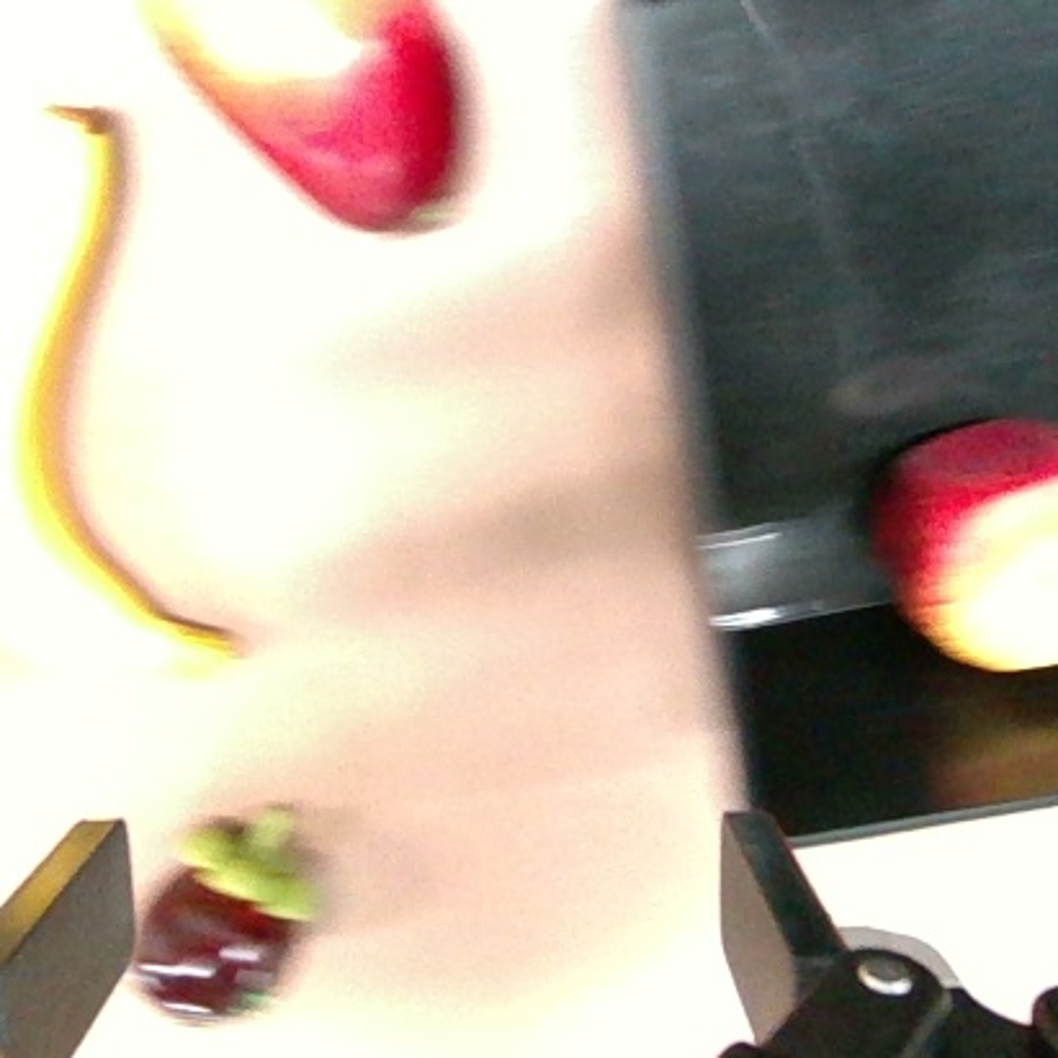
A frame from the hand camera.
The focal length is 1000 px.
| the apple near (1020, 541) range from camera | 279 mm |
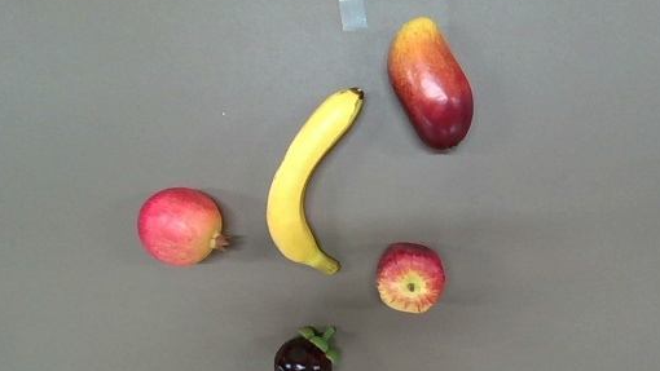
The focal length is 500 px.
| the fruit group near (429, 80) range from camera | 449 mm |
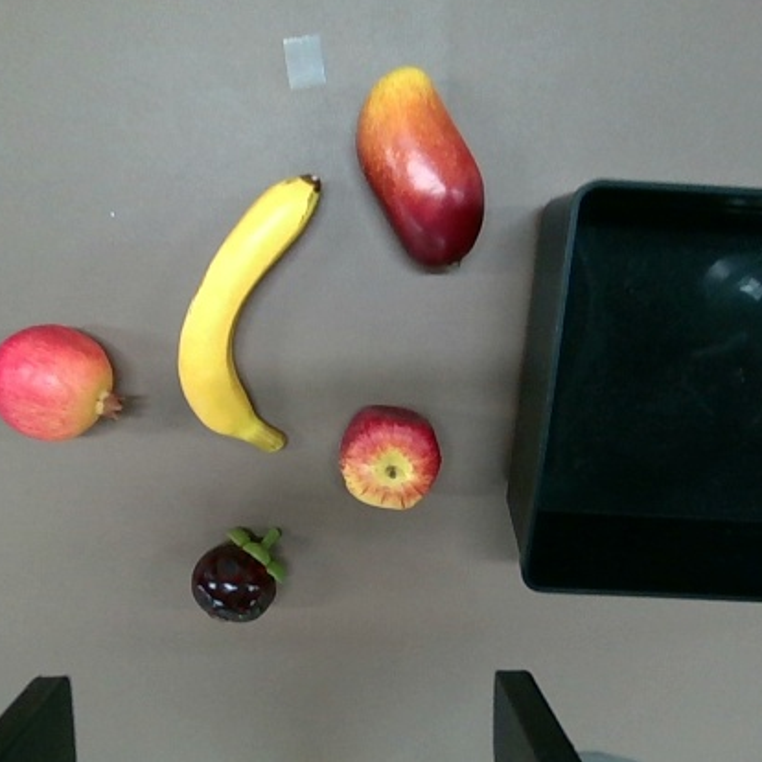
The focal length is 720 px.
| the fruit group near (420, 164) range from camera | 426 mm |
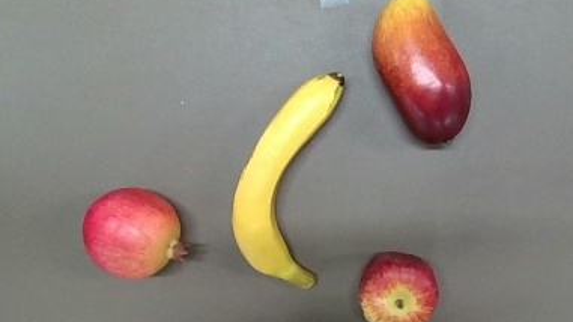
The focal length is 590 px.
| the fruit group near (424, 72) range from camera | 453 mm |
